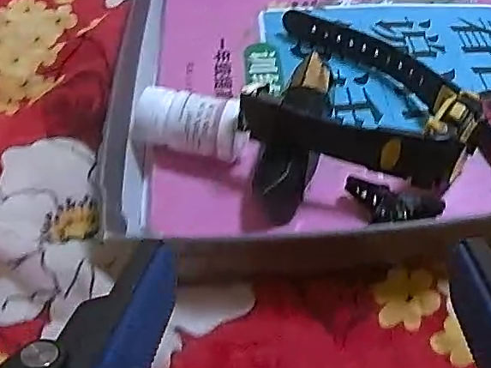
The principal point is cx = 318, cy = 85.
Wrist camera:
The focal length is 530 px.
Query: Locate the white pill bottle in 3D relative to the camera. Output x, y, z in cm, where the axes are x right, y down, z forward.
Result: (-5.3, 0.3, 21.7)
